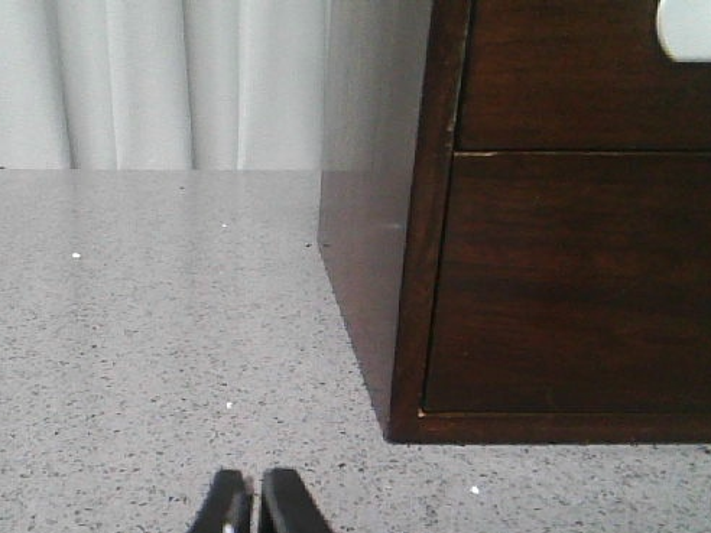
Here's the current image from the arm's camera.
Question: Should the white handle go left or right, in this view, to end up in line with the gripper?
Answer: left

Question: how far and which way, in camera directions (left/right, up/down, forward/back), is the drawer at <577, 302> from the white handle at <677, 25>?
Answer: left by 0.013 m, down by 0.084 m and forward by 0.038 m

